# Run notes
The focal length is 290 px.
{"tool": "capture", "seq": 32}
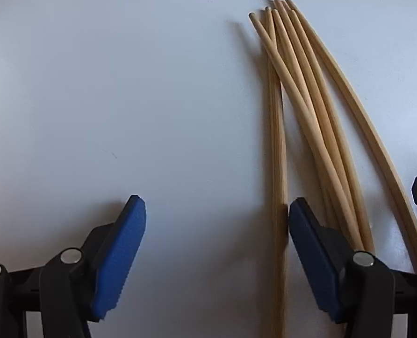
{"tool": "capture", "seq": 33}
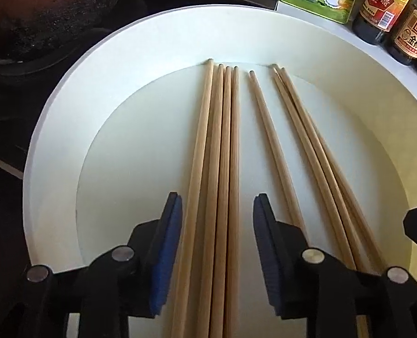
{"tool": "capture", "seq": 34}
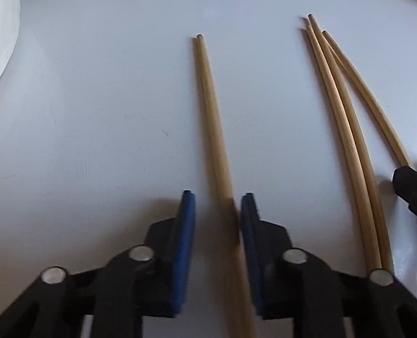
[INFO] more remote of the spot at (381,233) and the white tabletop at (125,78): white tabletop at (125,78)
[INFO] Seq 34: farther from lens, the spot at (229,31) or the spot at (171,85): spot at (229,31)
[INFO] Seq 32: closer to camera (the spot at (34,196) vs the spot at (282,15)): spot at (34,196)
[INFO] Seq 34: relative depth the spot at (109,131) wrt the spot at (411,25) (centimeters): -8
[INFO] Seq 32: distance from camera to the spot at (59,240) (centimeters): 12
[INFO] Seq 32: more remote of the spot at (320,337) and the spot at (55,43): spot at (55,43)
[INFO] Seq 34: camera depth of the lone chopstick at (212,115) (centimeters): 16
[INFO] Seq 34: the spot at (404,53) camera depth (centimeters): 21
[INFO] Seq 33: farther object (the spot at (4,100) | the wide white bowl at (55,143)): spot at (4,100)
